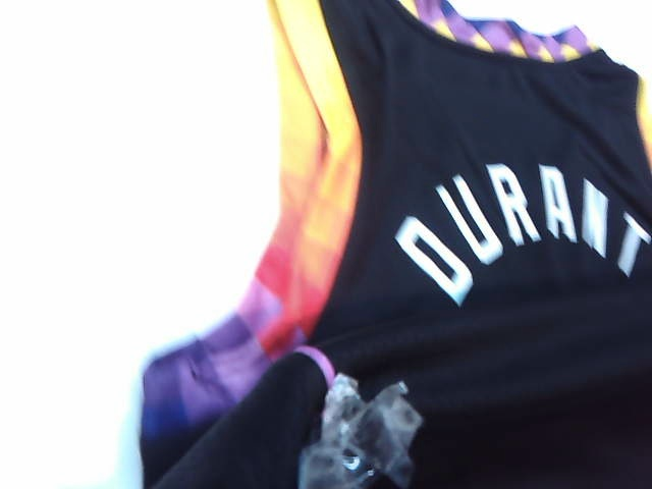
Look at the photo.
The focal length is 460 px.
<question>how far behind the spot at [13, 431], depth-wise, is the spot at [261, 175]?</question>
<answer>5.8cm.</answer>
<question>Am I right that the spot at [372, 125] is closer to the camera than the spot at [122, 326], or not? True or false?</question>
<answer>False.</answer>
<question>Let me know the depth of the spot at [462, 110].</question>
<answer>27.2cm.</answer>
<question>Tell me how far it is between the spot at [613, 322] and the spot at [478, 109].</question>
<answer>14.2cm.</answer>
